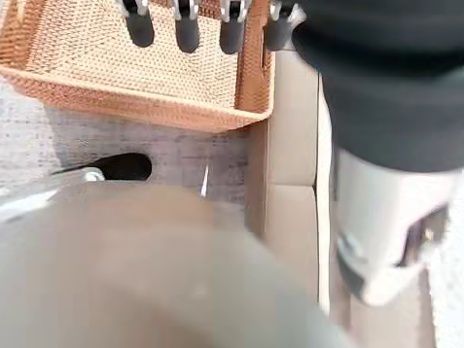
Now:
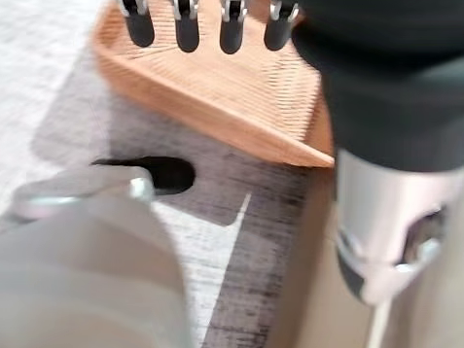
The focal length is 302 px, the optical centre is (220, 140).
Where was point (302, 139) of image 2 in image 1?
[232, 105]
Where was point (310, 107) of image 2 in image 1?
[237, 73]
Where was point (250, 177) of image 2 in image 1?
[204, 152]
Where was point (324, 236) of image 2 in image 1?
[266, 188]
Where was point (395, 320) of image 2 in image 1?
[336, 243]
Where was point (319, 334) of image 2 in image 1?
[278, 273]
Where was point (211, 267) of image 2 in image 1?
hidden
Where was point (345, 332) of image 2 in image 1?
[299, 265]
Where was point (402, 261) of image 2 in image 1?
on the gripper
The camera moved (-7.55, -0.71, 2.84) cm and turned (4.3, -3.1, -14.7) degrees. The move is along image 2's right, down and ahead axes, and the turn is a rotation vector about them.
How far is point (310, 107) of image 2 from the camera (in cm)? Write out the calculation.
Same point in image 1: (237, 73)
Lens distortion: small
Without the rotation = (237, 73) rotated by (-4.3, 3.1, 14.7) degrees = (266, 104)
Shift in x = 266 - 310 = -44 px
Pixels from centre = 266 - 220 = 46 px
Depth = (focal length * move right - pixels from centre * move ahead) / shift = (302 * (-7.55) - 46 * 2.84) / (-44) = (-2280.1 - 130.64) / (-44) = -2410.74 / (-44) = 54.8 cm
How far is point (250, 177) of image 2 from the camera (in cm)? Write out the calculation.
Same point in image 1: (204, 152)
Lens distortion: small
Without the rotation = (204, 152) rotated by (-4.3, 3.1, 14.7) degrees = (215, 172)
Shift in x = 215 - 250 = -35 px
Pixels from centre = 215 - 220 = -5 px
Depth = (focal length * move right - pixels from centre * move ahead) / shift = (302 * (-7.55) - (-5) * 2.84) / (-35) = (-2280.1 - (-14.2)) / (-35) = -2265.9 / (-35) = 64.7 cm
